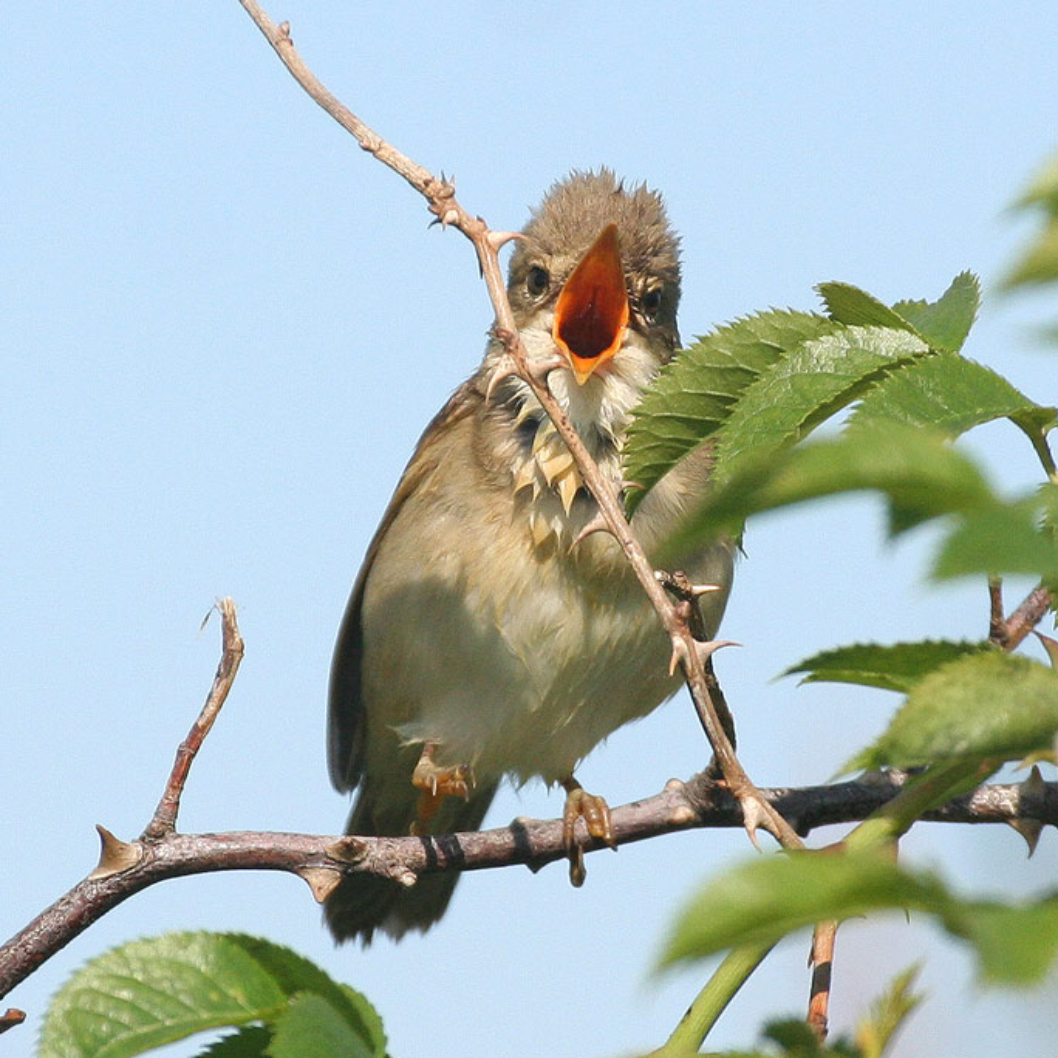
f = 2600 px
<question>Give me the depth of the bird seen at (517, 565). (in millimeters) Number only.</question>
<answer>391</answer>
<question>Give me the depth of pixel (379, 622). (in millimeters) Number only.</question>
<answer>427</answer>
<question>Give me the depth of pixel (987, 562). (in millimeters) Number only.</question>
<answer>185</answer>
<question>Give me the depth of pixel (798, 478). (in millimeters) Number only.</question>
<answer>190</answer>
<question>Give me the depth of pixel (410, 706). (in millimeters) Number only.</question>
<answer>429</answer>
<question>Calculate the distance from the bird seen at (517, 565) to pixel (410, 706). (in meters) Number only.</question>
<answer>0.050</answer>
